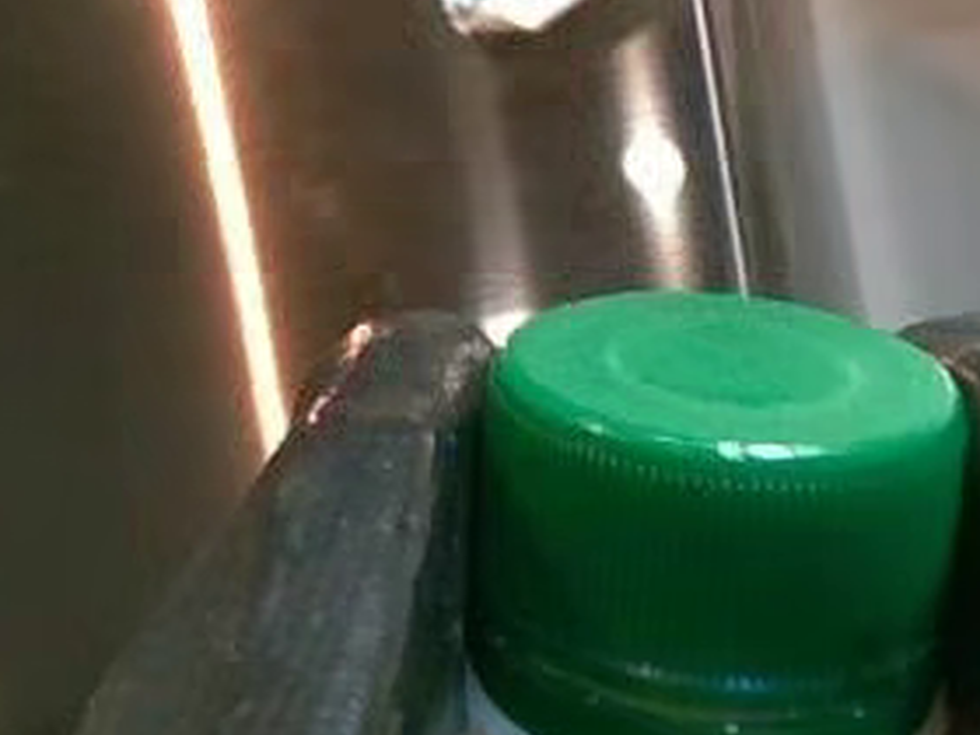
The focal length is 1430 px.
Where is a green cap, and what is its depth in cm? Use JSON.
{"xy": [722, 477], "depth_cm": 7.3}
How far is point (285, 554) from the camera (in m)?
0.069
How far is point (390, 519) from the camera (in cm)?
7.2
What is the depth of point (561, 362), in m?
0.086
